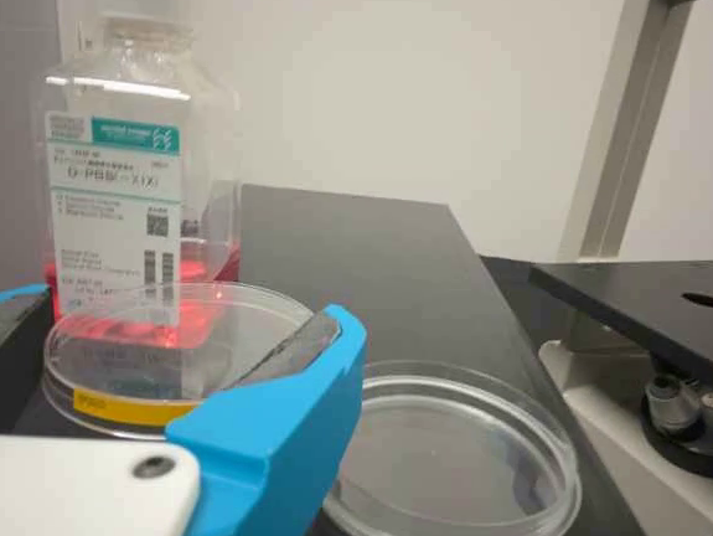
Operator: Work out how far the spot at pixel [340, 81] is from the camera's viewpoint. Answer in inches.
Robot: 40.6 in
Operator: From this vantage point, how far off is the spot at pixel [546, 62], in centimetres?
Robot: 100.0 cm
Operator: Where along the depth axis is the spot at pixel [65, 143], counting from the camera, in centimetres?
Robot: 22.3 cm
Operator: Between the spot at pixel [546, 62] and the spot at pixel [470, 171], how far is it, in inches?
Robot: 9.2 in
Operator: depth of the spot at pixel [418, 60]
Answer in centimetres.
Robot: 100.8 cm
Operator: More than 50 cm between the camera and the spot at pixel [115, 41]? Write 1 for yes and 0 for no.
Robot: 0
